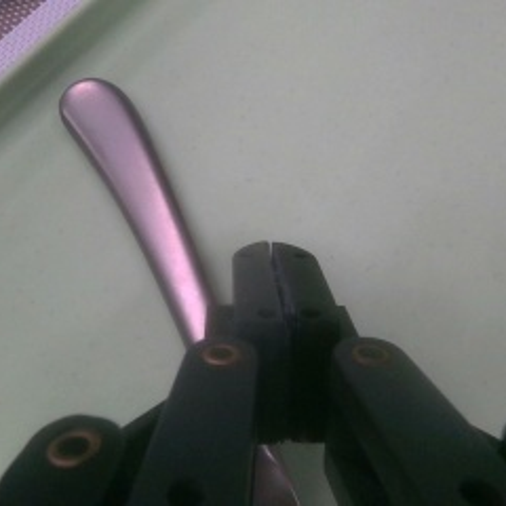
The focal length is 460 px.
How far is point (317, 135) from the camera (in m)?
0.127
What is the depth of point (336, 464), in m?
0.072
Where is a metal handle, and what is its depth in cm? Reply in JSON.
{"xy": [138, 195], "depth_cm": 12.1}
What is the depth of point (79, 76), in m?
0.130
